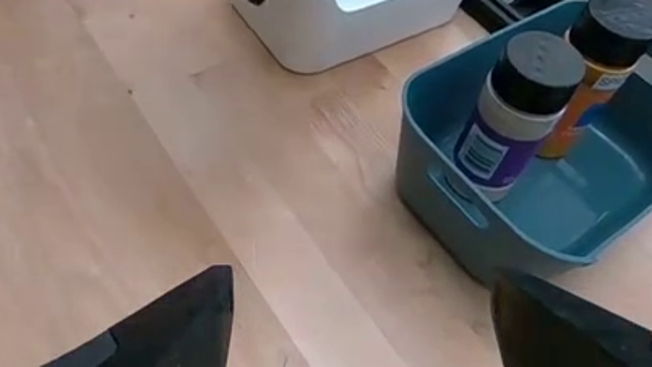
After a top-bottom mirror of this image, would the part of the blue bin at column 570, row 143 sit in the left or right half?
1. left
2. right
2. right
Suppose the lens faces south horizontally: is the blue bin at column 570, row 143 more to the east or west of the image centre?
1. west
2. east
1. west
